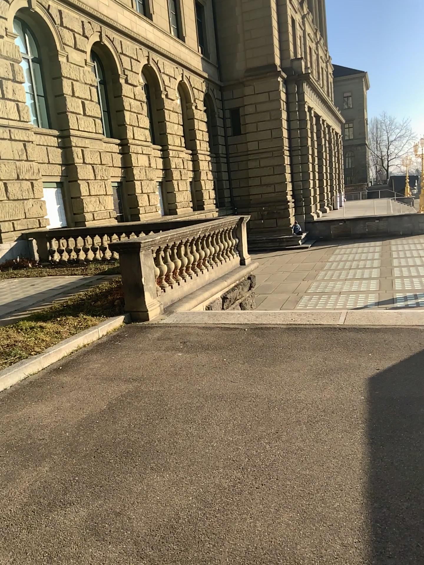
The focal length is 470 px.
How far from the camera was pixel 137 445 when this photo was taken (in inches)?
117

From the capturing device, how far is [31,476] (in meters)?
2.72

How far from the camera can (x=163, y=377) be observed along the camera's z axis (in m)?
4.16

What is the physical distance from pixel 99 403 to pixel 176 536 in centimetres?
174

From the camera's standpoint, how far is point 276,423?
312cm

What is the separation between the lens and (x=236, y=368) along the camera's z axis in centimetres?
421

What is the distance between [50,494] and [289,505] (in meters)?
1.27

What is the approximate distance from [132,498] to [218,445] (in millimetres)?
661

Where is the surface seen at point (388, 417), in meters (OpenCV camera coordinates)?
(1.15, 0.91, 3.04)

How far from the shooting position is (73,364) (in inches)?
194

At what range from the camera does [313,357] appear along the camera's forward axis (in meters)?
4.27

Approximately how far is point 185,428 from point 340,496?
1181 millimetres

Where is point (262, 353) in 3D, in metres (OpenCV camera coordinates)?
(0.50, 0.74, 4.53)

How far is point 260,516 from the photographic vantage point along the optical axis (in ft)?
7.31

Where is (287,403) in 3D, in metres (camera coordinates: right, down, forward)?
(0.55, 0.93, 3.40)

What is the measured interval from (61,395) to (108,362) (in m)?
0.89

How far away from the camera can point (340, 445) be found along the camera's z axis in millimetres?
2764
